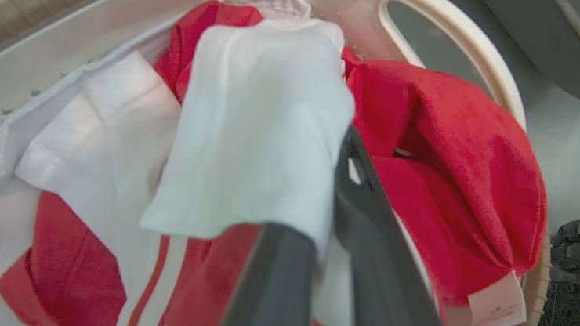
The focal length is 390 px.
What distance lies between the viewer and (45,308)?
0.18 m

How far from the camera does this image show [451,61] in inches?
14.78

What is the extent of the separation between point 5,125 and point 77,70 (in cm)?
3.2

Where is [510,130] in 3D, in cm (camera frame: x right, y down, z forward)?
(9.6, -1.4, 15.8)

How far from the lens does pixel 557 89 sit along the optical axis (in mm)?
440

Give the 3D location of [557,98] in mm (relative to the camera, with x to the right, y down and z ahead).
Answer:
(335, -79, 441)

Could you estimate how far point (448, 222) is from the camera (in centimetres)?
16.6

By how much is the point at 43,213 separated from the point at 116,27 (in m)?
0.09

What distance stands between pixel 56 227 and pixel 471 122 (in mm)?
190

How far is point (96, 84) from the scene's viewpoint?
0.16 m

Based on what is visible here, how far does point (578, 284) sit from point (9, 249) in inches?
16.97

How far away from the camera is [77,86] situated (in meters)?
0.16

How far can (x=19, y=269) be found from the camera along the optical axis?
0.18 m

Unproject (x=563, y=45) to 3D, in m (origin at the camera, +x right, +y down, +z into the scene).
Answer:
(0.233, -0.098, 0.294)

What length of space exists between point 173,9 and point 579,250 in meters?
0.40

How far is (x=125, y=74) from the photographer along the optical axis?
0.16 metres

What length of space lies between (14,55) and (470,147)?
0.17 metres

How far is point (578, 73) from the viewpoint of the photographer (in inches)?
12.05
